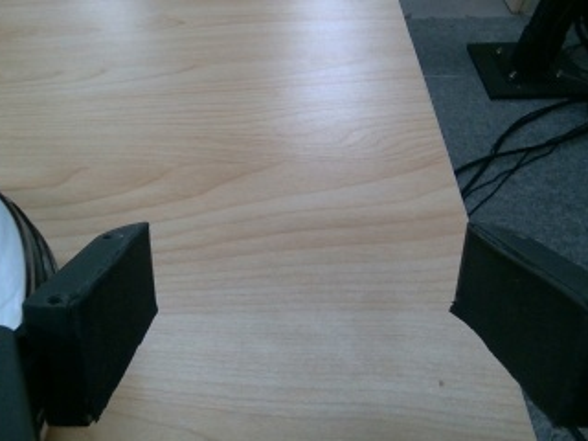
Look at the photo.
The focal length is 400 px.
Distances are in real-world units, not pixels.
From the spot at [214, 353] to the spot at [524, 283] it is 4.6 inches.
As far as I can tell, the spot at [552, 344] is 2.7 inches from the camera.
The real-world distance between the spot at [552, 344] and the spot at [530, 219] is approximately 40.3 inches.
